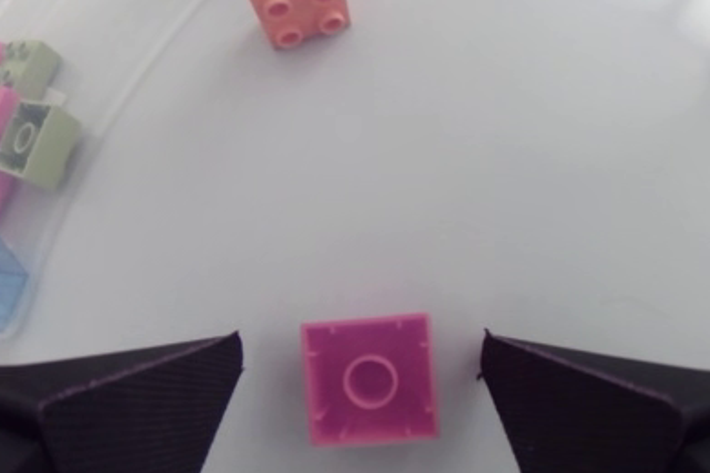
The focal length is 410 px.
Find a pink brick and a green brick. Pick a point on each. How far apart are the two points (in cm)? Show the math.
Pink brick: pixel (367, 353), depth ≈ 9.8 cm
Green brick: pixel (42, 130), depth ≈ 12.0 cm
Offset across the image ≈ 14.2 cm
Depth offset = 12.0 - 9.8 = 2.2 cm
Straight-line distance = √(offset across the image² + depth offset²) = √(14.2² + 2.2²) = 14.4 cm
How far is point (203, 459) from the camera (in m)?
0.082
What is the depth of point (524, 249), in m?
0.118
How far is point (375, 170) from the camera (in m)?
0.128
